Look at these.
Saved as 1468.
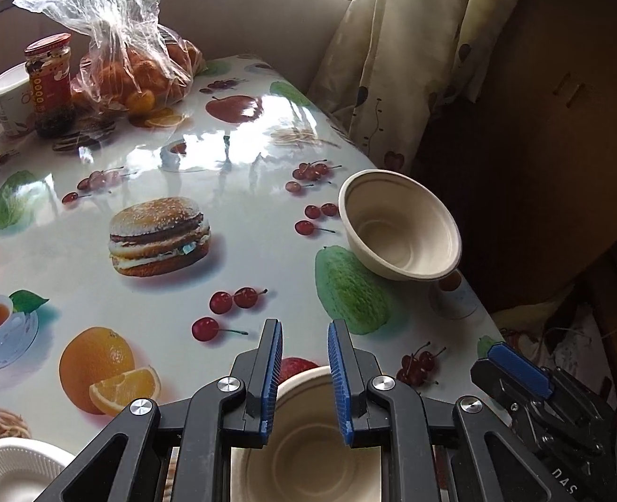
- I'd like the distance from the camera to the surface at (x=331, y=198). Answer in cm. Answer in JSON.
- {"answer_cm": 31.9}
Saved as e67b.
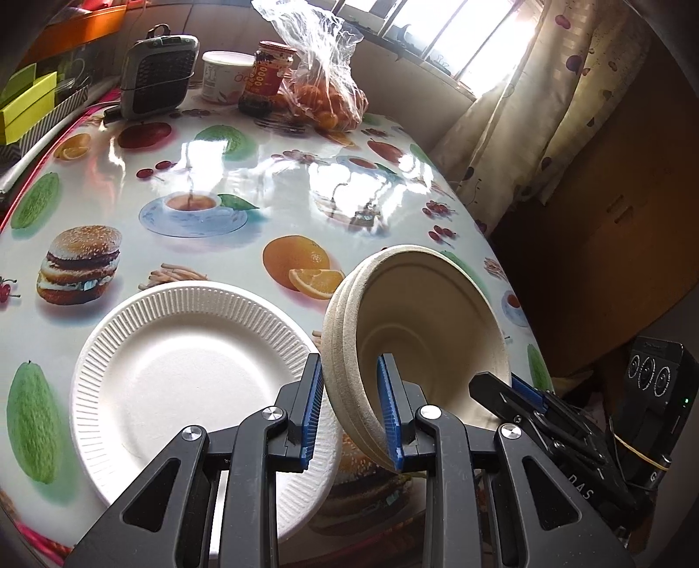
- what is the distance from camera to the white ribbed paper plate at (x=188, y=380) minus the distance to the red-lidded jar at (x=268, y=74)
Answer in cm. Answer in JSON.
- {"answer_cm": -16.3}
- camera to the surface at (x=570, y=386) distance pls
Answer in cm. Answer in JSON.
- {"answer_cm": 72.4}
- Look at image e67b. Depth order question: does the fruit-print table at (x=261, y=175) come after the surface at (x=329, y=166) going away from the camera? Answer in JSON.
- {"answer": false}
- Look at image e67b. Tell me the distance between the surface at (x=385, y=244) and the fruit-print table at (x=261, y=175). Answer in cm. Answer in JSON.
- {"answer_cm": 17.0}
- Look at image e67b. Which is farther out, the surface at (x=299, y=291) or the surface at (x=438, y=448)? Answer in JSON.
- {"answer": "surface at (x=299, y=291)"}
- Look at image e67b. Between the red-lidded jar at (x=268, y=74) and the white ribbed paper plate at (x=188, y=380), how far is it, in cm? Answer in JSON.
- {"answer_cm": 42.9}
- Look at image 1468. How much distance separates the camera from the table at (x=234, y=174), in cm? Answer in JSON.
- {"answer_cm": 29.8}
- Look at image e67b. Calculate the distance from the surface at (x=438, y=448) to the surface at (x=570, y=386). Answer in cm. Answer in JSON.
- {"answer_cm": 110.8}
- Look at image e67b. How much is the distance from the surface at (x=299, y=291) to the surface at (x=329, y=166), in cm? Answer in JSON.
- {"answer_cm": 22.7}
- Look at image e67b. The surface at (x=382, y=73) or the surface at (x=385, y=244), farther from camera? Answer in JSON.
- {"answer": "surface at (x=382, y=73)"}
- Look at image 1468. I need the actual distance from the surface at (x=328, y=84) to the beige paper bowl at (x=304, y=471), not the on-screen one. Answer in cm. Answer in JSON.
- {"answer_cm": 75.1}
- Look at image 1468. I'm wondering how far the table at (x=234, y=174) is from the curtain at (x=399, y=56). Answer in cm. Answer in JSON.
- {"answer_cm": 38.3}
